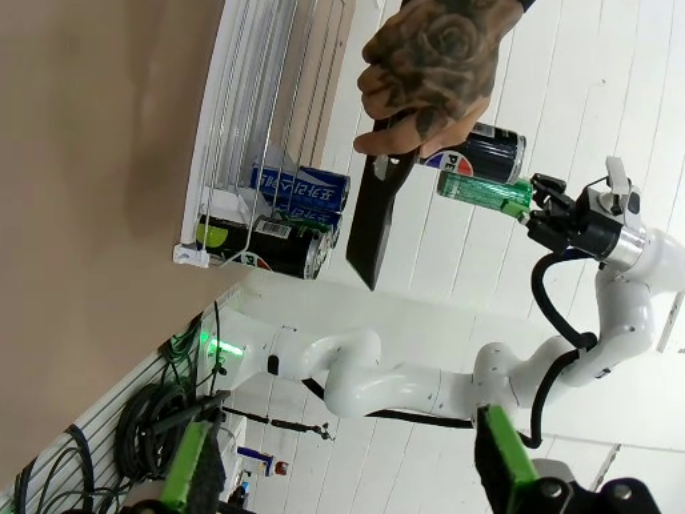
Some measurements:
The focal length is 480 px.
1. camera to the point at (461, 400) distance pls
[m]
0.986 meters.
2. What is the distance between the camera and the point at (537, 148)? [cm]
Close to 198.0 centimeters.
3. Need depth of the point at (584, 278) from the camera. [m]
Roughly 2.040 meters.
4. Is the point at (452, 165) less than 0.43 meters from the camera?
no
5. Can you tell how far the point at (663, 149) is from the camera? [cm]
About 189.8 centimeters.
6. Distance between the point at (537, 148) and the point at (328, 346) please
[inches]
Estimated: 57.1 inches.
